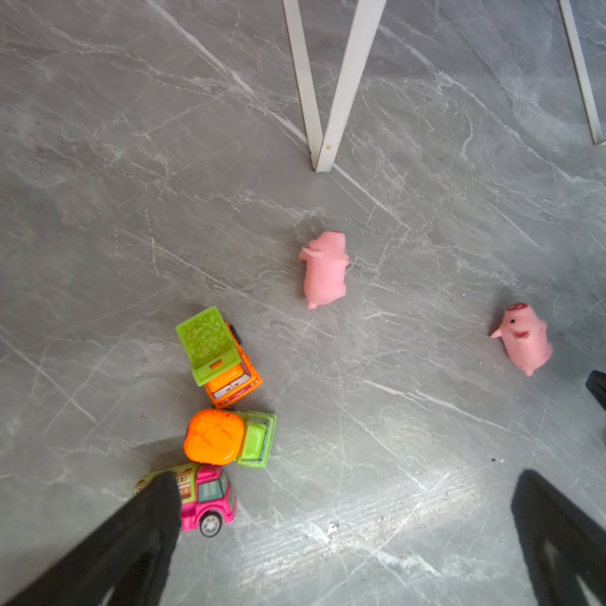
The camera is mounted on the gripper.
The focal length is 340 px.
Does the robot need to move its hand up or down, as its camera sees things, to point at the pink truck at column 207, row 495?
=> Down.
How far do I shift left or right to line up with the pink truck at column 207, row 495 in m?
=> Left: 0.075 m.
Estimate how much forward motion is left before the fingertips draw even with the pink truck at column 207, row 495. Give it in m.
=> ~0.060 m.
